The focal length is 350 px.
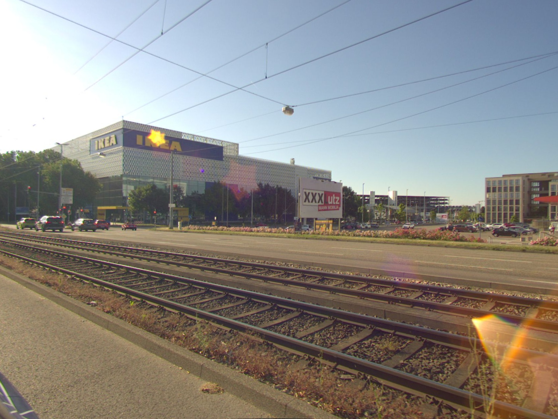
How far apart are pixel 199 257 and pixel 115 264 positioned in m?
3.01

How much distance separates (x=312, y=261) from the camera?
1231 centimetres

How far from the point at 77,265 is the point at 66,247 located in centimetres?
802

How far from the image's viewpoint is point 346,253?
15695 mm

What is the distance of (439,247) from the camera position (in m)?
21.3

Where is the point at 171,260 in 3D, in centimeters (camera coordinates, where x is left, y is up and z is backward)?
(421, -192, -1351)

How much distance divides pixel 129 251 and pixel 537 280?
15857 mm

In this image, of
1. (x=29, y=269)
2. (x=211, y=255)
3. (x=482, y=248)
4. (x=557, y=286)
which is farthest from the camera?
(x=482, y=248)

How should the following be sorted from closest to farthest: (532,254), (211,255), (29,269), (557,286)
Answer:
1. (557,286)
2. (29,269)
3. (211,255)
4. (532,254)

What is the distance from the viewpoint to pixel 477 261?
12.7 metres

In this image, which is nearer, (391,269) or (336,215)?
(391,269)

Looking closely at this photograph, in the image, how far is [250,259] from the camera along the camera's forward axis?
13.1 meters

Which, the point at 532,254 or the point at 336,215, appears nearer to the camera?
the point at 532,254

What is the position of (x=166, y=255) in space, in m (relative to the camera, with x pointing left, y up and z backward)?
(4.77, -1.89, -14.67)

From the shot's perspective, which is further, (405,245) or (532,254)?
(405,245)

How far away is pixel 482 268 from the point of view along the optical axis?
1084 centimetres

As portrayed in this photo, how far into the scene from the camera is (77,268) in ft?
37.7

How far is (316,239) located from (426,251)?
38.8ft

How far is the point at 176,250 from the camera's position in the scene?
16.6 metres

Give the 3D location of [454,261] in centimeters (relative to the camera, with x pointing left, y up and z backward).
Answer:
(-644, -183, -1287)

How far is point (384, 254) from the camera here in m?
15.1

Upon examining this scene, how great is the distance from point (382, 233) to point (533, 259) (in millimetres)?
16346

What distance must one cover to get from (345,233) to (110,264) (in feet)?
80.8
